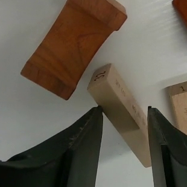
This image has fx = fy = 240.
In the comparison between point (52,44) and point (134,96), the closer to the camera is point (52,44).
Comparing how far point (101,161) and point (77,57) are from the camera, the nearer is point (77,57).
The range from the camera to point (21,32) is 154 millimetres.
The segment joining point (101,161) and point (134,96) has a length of 67 millimetres.
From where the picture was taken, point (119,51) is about 154 millimetres away.
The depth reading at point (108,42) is 151 millimetres.
